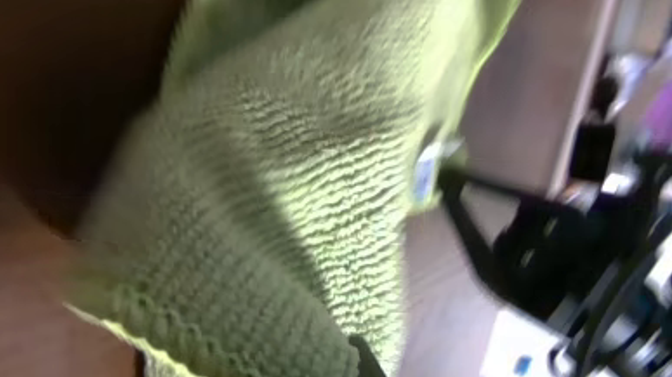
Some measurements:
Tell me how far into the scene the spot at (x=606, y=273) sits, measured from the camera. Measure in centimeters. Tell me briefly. The depth is 28.9 cm.
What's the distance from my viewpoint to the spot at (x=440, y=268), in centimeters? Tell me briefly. That's 44.4 cm.
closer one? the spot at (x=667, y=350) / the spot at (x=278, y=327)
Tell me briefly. It's the spot at (x=278, y=327).
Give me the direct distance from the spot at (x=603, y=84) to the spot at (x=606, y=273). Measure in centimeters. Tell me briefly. Estimated: 112.3 cm.
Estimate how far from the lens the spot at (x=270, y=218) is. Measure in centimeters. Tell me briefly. Roughly 10.8 cm from the viewpoint.
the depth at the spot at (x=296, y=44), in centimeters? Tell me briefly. It's about 12.6 cm away.
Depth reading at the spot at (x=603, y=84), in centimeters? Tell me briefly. About 127.4 cm from the camera.
